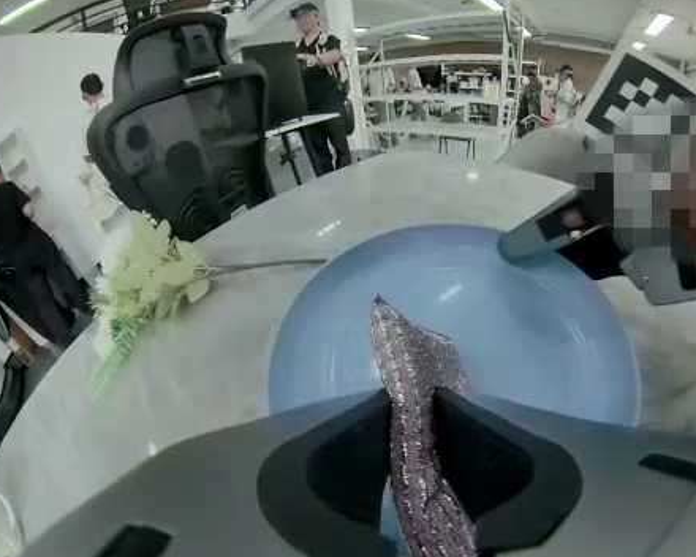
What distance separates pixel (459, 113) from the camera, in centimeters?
about 261.2 cm
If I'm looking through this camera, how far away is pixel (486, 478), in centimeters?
about 5.8 cm
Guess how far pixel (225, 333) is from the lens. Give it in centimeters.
about 23.2 cm
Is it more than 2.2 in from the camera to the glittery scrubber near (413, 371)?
yes
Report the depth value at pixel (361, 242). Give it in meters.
about 0.226 m
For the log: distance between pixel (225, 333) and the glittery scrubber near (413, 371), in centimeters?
about 20.2 cm
